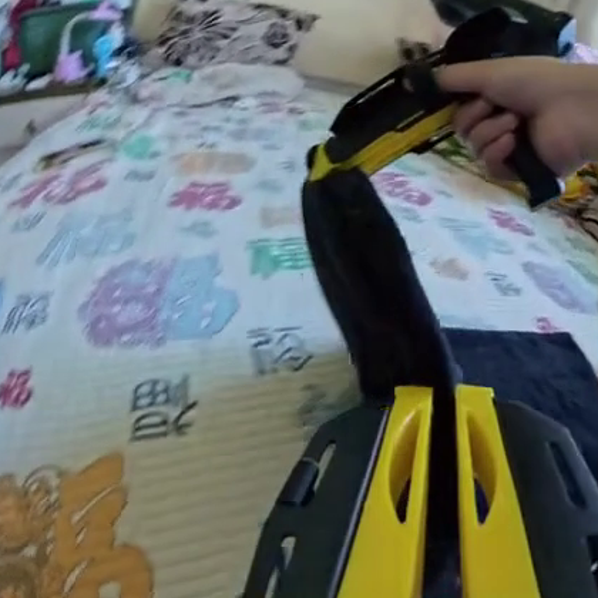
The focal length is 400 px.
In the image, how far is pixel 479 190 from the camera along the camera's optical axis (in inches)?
41.79

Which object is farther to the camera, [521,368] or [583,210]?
[583,210]

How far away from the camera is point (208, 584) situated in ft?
0.83

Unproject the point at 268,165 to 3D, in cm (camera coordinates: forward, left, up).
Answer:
(91.7, 8.1, 29.9)

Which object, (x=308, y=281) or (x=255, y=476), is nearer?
(x=255, y=476)

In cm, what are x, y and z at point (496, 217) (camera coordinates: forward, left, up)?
(90.5, -46.9, 22.0)

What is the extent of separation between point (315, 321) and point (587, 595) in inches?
17.81

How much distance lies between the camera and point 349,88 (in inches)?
75.78

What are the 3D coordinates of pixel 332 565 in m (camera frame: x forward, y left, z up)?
(0.065, -0.003, -0.049)

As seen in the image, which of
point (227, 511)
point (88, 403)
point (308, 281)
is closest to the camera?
point (227, 511)

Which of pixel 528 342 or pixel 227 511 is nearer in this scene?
pixel 227 511

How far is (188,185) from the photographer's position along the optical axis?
78.8cm

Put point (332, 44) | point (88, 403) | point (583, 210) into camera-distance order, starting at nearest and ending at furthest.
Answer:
point (88, 403)
point (583, 210)
point (332, 44)

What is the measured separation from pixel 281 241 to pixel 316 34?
1.69 m

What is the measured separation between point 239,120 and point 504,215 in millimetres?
864

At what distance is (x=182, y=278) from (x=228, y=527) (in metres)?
0.34

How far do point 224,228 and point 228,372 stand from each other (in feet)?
1.00

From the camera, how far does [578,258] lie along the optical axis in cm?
83.3

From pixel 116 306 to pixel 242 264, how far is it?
7.12 inches

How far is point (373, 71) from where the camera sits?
1.94m

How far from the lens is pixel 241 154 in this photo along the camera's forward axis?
3.209ft

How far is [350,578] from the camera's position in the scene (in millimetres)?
61

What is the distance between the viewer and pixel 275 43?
67.08 inches
